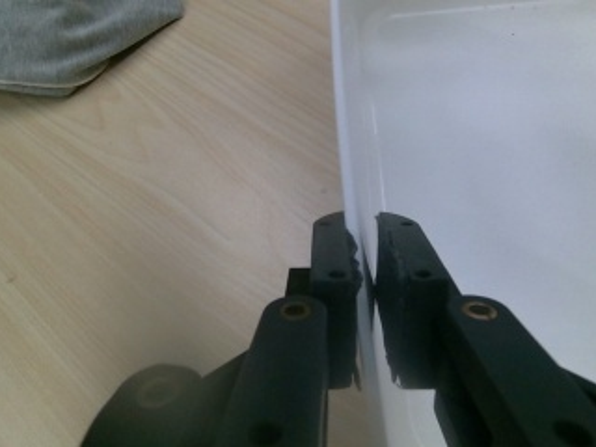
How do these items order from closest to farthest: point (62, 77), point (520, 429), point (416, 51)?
point (520, 429)
point (416, 51)
point (62, 77)

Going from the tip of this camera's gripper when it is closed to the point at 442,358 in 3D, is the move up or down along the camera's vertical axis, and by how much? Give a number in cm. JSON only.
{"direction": "down", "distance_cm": 1.9}

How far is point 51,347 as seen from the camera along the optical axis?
0.193 metres

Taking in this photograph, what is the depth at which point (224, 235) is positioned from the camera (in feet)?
0.668

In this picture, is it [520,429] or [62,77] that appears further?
[62,77]

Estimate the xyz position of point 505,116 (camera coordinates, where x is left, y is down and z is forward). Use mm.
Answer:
(-107, -55, 200)

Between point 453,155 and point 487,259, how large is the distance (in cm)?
5.6

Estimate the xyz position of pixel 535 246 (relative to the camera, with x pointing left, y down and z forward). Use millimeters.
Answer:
(-105, 10, 171)

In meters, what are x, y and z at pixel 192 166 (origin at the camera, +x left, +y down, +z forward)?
(0.057, -0.031, 0.224)

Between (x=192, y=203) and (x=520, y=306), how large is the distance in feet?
0.532

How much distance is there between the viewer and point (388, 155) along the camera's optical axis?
202mm

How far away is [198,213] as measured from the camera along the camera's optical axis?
21.1 cm

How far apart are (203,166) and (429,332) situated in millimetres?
173

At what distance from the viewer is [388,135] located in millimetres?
207

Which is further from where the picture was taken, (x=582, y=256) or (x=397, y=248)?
(x=582, y=256)

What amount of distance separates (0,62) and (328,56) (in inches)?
7.43

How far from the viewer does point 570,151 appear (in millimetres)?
186

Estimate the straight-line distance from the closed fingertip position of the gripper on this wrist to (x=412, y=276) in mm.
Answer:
37

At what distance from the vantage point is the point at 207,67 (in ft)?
0.834

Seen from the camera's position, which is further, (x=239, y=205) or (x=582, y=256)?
(x=239, y=205)

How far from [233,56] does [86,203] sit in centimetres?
12.3

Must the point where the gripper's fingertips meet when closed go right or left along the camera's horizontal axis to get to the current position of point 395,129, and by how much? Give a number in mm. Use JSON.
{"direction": "right", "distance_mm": 34}

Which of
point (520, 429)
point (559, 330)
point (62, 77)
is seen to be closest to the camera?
point (520, 429)

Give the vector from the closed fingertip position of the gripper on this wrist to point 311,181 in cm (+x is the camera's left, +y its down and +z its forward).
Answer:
(0.9, -2.8, 9.8)

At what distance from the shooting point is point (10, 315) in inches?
7.98

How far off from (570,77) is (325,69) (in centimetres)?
13.4

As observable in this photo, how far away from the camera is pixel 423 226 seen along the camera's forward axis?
0.184 meters
